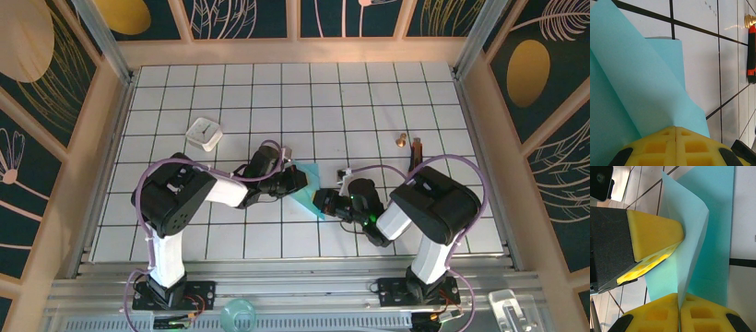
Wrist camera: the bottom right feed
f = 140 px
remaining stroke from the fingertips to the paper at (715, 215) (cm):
3
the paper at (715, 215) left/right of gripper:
right
